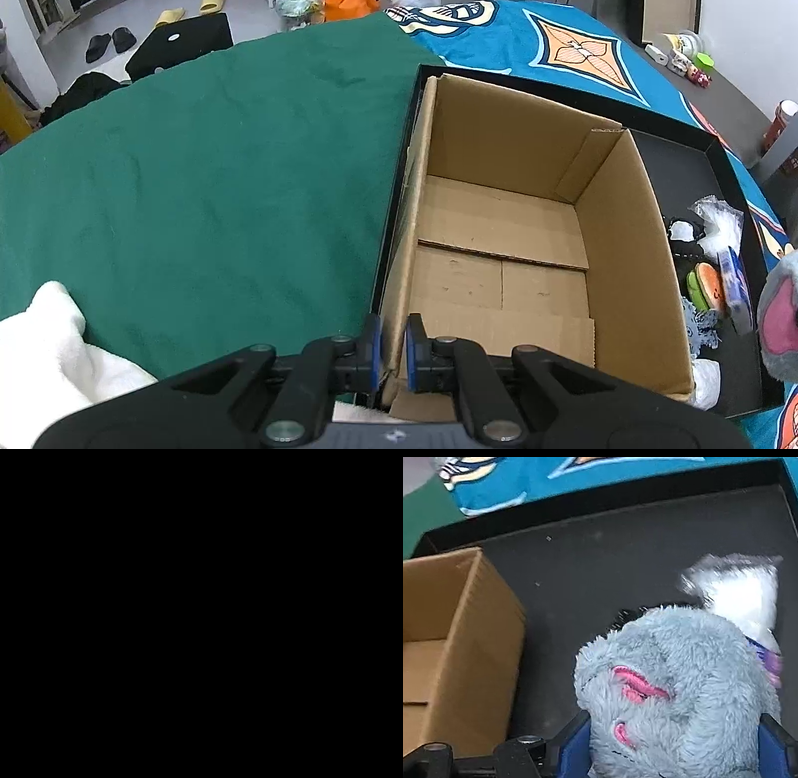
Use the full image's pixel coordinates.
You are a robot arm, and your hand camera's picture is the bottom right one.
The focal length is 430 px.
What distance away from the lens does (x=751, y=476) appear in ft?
1.248

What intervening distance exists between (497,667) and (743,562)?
19.1 centimetres

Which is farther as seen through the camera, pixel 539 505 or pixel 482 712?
pixel 539 505

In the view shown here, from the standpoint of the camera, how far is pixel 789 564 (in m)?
0.326

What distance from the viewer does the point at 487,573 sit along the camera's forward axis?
0.308 m

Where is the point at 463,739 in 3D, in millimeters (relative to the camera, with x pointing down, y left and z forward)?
(73, 86, 249)

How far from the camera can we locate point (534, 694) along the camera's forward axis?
1.084 feet

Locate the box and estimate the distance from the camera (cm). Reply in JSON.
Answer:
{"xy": [403, 651], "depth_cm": 38.4}

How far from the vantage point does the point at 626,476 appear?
46.9 centimetres

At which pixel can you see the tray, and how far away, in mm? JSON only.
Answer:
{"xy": [606, 559], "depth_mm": 392}

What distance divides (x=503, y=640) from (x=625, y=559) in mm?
136

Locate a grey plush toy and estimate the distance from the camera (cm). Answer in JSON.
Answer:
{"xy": [681, 687], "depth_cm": 12.4}

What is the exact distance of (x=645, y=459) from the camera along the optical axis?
0.478 meters

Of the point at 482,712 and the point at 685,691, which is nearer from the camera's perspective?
the point at 685,691

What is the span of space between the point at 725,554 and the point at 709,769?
0.270 meters

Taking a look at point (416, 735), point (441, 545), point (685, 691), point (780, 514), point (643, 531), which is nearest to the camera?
point (685, 691)

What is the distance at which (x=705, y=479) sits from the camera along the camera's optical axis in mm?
390

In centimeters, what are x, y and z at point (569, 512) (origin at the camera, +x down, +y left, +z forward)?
(-10.7, 3.4, 43.7)

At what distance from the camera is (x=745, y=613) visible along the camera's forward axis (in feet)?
0.915

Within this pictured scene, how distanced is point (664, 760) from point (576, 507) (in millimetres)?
353
